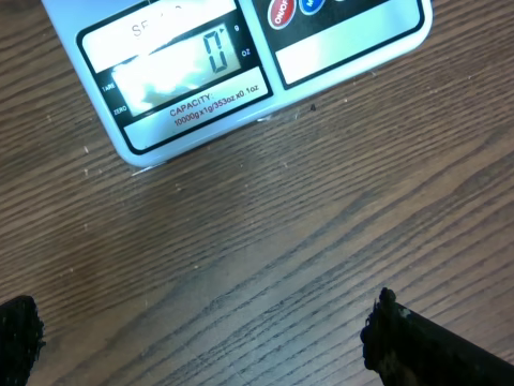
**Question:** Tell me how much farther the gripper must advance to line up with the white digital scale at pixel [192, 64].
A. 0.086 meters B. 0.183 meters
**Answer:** A

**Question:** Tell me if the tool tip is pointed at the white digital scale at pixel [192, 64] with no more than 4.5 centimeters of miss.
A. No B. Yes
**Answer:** A

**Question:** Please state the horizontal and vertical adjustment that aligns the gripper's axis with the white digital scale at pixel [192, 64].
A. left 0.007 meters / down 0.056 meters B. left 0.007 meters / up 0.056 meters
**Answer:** B

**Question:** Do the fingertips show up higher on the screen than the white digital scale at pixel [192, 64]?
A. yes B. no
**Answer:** B

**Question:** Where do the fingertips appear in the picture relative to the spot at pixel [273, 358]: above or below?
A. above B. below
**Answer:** A

